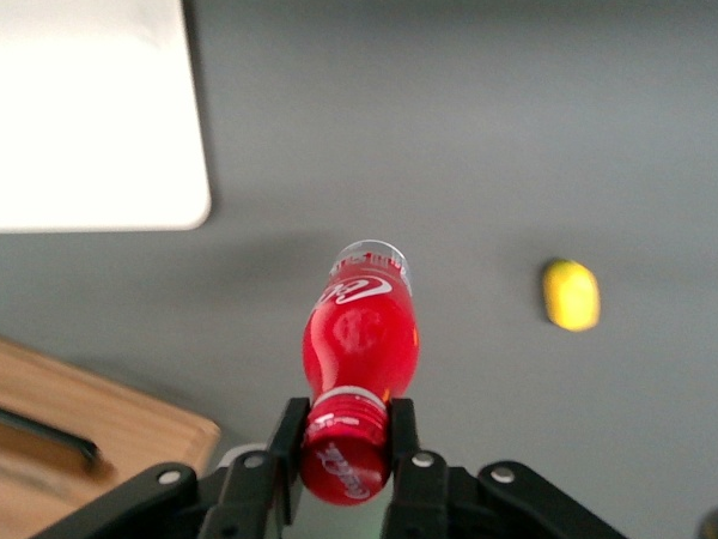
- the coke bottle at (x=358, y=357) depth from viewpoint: 167 millimeters
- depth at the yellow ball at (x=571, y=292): 484 millimeters
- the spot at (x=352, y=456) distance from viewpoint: 125 millimeters
